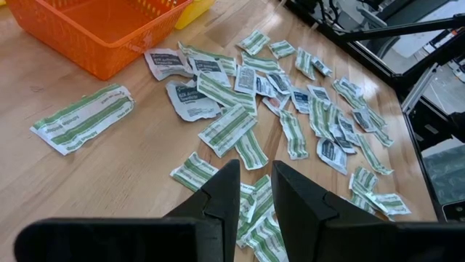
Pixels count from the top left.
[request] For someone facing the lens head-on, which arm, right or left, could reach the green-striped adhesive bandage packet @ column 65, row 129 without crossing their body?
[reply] right
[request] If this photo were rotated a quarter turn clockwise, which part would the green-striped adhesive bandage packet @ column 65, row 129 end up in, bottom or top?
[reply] top
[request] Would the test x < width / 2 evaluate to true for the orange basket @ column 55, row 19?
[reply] yes
